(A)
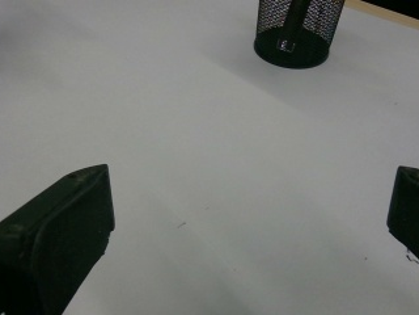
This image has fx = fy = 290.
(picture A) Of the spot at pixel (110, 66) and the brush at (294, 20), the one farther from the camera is the spot at pixel (110, 66).
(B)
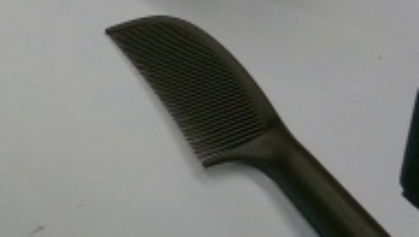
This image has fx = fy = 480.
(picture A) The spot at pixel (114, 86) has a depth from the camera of 27.4 centimetres.
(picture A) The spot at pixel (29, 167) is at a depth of 21.1 centimetres.
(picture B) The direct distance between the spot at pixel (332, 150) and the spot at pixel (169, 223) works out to 9.1 centimetres.
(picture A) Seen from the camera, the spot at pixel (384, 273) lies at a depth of 15.5 centimetres.
